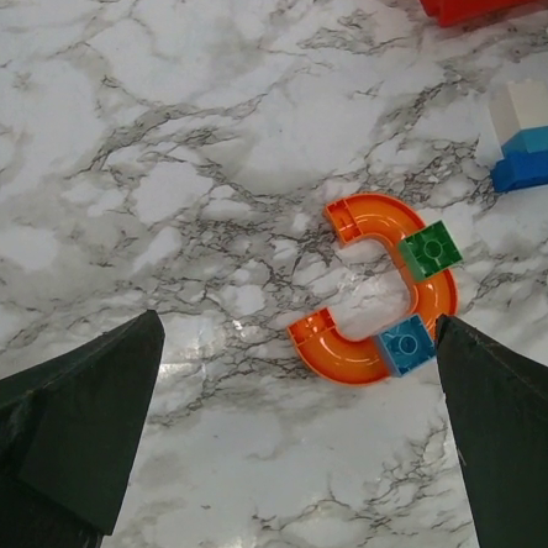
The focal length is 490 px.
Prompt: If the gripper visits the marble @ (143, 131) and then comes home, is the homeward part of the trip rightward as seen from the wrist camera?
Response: yes

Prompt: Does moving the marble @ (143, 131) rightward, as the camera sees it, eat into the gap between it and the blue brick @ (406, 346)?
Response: yes

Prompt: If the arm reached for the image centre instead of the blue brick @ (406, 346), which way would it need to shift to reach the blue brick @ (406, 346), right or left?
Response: right

